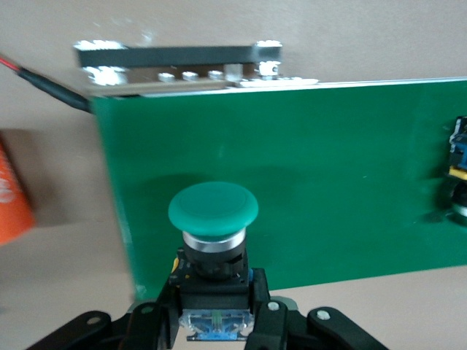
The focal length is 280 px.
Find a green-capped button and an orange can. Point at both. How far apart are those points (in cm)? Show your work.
Green-capped button: at (213, 209), depth ≈ 12.6 cm
Orange can: at (17, 219), depth ≈ 21.5 cm
Offset in the image plane ≈ 15.8 cm
Depth offset = 21.5 - 12.6 = 8.9 cm
Total distance = √(offset in the image plane² + depth offset²) = √(15.8² + 8.9²) = 18.1 cm
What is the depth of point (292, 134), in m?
0.177
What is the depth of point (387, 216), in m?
0.204
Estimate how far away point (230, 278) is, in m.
0.130
